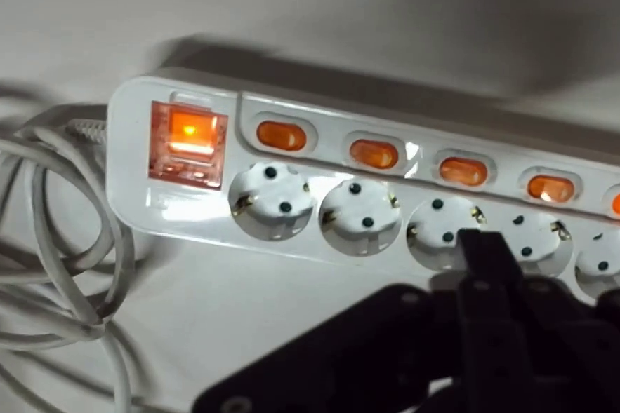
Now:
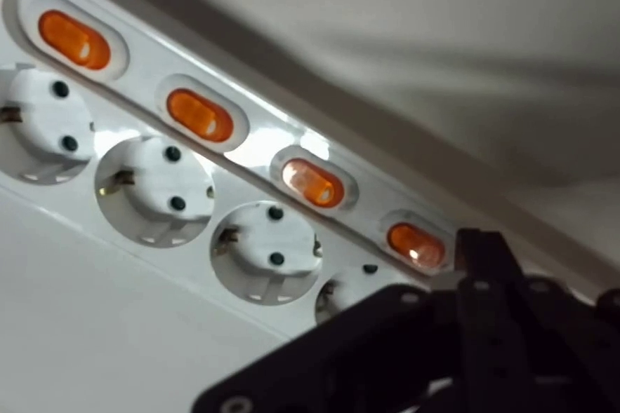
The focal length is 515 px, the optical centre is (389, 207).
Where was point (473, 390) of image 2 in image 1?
on the gripper
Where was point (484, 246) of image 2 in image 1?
on the gripper
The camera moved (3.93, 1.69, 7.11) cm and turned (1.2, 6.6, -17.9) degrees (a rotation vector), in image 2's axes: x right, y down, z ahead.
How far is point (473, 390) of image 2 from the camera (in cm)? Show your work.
In image 1: it moves with the camera, so can't triangulate
Depth by eye ≈ 8.3 cm
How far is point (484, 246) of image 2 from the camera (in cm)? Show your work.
In image 1: it moves with the camera, so can't triangulate
Depth by eye ≈ 15.3 cm
